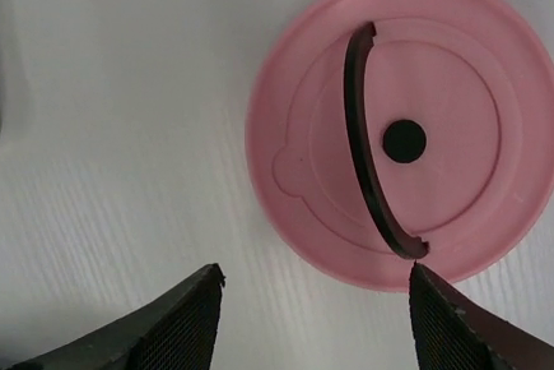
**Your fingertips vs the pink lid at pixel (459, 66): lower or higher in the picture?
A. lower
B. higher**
A

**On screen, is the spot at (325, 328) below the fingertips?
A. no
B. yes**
B

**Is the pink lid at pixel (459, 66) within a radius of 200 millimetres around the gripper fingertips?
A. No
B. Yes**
B

